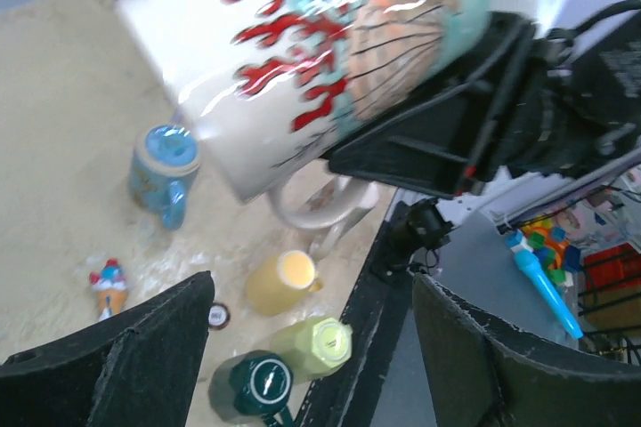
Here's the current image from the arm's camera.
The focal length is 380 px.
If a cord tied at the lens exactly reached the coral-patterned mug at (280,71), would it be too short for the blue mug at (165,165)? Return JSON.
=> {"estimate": "yes"}
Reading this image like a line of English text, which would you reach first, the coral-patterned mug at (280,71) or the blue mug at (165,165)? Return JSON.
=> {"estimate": "the blue mug"}
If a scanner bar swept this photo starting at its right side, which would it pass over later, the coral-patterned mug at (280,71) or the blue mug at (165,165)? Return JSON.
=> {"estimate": "the blue mug"}
